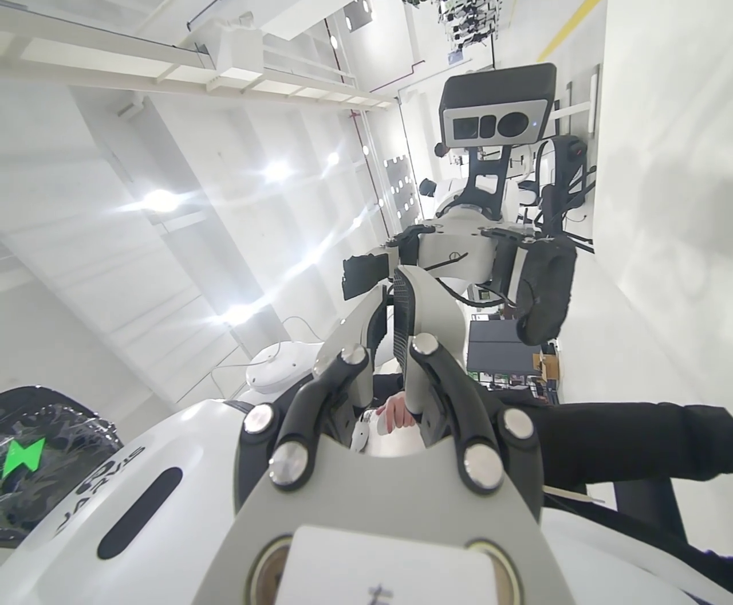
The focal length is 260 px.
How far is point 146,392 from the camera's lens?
3.776 m

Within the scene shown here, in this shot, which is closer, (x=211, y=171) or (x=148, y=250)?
(x=148, y=250)

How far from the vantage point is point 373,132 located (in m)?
6.722

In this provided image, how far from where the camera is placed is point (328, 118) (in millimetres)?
5784

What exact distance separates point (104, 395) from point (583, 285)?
6.037 meters

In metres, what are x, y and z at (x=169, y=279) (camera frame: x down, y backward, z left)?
(-0.054, -3.802, 3.266)

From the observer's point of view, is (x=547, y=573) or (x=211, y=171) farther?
(x=211, y=171)

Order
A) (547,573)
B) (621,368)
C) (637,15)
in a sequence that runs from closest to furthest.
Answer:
(547,573), (637,15), (621,368)

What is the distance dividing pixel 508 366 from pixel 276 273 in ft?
14.220

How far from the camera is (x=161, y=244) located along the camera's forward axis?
3720mm

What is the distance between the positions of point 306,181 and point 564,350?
5446mm

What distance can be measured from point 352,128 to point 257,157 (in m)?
2.857

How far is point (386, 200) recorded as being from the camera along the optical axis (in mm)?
6955

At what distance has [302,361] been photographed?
1.573ft

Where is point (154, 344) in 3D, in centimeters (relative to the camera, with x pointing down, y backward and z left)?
(88.2, -368.1, 338.1)

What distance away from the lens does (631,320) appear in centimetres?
174.6

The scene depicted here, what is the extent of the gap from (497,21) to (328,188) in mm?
4549

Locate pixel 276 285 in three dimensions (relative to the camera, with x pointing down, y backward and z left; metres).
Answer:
(0.051, -4.773, 2.095)

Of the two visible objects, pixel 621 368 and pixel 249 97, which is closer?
pixel 621 368

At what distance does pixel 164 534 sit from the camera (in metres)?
0.235

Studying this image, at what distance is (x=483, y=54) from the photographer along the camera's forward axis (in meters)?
5.115

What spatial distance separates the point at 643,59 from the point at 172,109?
522.4 cm

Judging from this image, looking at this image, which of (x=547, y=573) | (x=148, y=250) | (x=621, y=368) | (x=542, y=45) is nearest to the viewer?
(x=547, y=573)
